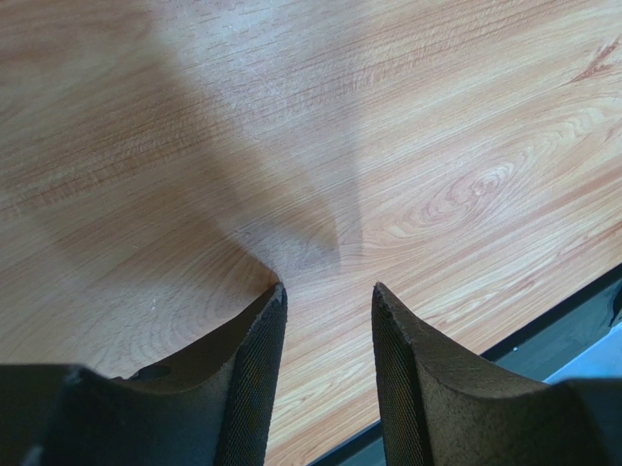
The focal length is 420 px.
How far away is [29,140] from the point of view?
88 mm

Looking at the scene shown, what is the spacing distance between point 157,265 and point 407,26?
0.096 m

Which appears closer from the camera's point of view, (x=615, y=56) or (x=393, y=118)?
(x=393, y=118)

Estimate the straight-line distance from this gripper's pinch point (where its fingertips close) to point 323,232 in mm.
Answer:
21

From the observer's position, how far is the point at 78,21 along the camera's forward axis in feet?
0.262

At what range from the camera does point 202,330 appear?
5.69 inches

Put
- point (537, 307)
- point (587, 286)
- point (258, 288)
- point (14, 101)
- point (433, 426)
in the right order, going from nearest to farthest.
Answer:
point (433, 426) → point (14, 101) → point (258, 288) → point (537, 307) → point (587, 286)

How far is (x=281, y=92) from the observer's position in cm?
10.7

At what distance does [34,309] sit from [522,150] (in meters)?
0.180

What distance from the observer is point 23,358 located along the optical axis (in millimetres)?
117

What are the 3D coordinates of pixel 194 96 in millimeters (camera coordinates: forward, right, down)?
(98, -27, -31)

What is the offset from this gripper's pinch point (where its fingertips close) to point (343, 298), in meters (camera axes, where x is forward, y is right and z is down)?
(0.024, 0.008, 0.007)

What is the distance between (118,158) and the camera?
0.098 m

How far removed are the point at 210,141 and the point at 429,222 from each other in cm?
10.0

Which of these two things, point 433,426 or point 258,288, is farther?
point 258,288

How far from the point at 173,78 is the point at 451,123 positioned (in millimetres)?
93

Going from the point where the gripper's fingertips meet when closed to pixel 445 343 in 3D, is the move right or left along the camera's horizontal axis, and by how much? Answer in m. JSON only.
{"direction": "right", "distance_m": 0.025}

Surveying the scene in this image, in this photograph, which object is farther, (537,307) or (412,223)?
(537,307)

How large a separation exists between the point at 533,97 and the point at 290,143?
0.101 m

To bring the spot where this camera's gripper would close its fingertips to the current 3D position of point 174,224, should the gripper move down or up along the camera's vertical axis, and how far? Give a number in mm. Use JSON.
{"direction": "up", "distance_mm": 23}

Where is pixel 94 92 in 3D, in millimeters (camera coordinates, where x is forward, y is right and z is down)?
(88, -44, -29)

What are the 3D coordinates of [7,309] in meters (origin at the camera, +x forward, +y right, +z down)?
(0.107, -0.076, 0.019)

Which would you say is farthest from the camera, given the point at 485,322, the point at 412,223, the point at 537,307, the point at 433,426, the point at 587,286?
the point at 587,286

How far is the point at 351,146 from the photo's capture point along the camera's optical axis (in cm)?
12.8

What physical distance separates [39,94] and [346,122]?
74 mm

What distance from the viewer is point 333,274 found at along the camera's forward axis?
16.1 centimetres

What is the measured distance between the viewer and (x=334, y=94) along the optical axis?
0.115 meters
